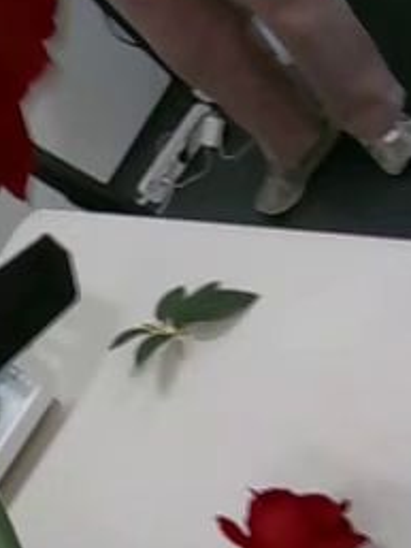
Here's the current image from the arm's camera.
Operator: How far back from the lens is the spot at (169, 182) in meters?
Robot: Along the camera's viewing axis, the spot at (169, 182) is 2.65 metres out.
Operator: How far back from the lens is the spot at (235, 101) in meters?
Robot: Along the camera's viewing axis, the spot at (235, 101) is 1.96 metres out.
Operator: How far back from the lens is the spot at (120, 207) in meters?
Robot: Along the camera's viewing axis, the spot at (120, 207) is 1.46 metres out.
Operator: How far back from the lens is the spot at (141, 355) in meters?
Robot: Along the camera's viewing axis, the spot at (141, 355) is 0.78 metres out.
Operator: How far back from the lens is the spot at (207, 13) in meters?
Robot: Along the camera's viewing axis, the spot at (207, 13) is 1.80 metres out.
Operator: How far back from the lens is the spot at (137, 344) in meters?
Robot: Along the camera's viewing axis, the spot at (137, 344) is 0.85 metres out.
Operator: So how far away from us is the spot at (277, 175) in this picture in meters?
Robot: From the lens, the spot at (277, 175) is about 2.12 metres away.
